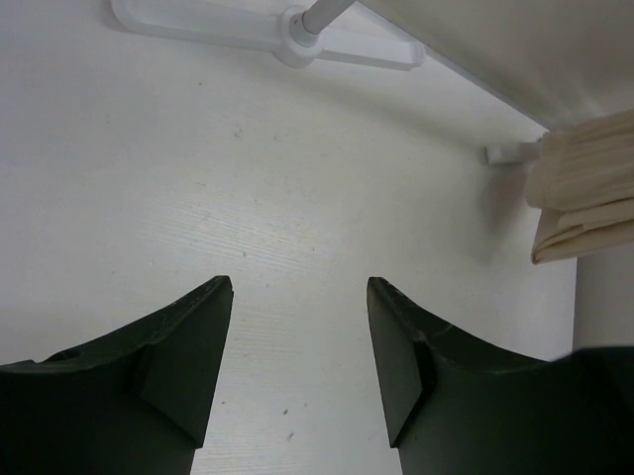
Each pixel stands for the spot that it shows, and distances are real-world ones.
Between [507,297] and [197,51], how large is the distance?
0.548 meters

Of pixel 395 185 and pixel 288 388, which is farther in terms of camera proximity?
pixel 395 185

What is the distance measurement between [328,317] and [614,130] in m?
0.431

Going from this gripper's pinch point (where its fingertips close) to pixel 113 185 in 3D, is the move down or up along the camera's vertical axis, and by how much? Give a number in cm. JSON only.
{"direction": "up", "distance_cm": 6.7}

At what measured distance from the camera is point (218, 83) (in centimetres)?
39.1

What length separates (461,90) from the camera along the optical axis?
578 millimetres

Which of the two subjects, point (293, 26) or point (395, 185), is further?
point (395, 185)

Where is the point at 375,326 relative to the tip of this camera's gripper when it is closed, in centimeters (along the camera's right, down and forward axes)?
(2.5, 1.2, -1.8)

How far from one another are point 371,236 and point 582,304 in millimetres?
531

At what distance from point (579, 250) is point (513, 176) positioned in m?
0.184

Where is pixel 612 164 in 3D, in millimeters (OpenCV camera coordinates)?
(354, -95, 463)

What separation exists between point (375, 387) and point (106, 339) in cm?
43.0

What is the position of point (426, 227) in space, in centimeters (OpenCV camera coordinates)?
(14.5, -2.2, 52.5)

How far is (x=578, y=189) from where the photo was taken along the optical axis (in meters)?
0.485

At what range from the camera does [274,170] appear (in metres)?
0.418

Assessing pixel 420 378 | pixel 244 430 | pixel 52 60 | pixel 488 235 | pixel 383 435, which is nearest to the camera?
pixel 420 378

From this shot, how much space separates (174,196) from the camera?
364 mm

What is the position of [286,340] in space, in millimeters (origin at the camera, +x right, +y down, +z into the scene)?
(-35, 104, 414)

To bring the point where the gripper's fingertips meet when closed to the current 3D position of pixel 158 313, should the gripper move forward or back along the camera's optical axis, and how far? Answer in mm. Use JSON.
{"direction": "back", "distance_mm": 46}

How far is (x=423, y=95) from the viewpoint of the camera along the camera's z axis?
53.7 cm

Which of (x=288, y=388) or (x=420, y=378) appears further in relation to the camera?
(x=288, y=388)

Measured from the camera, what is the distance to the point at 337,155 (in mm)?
459

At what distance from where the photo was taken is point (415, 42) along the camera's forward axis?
1.650ft

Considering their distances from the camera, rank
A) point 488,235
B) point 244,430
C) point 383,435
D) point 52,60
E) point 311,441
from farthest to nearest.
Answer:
point 488,235 → point 383,435 → point 311,441 → point 244,430 → point 52,60

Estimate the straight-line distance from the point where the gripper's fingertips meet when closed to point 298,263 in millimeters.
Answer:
276

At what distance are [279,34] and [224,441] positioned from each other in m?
0.418

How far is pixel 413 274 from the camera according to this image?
20.02 inches
